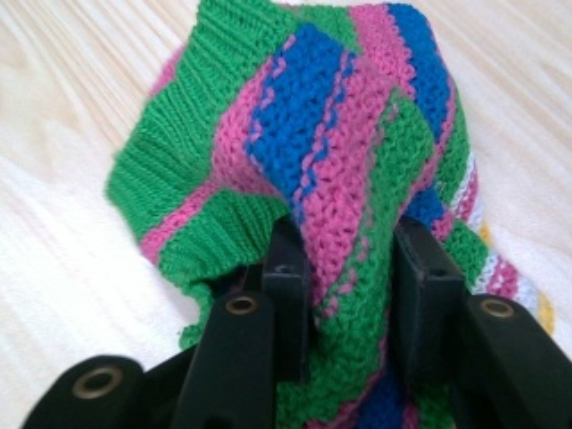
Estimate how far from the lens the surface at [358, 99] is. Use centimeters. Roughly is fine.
About 8 cm from the camera.

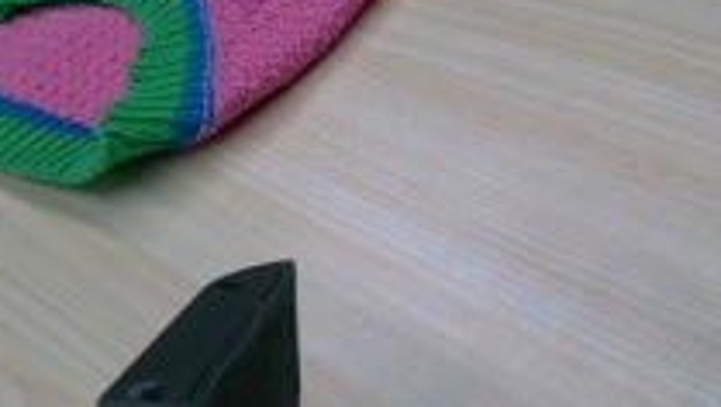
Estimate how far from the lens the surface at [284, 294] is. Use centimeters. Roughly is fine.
About 9 cm from the camera.

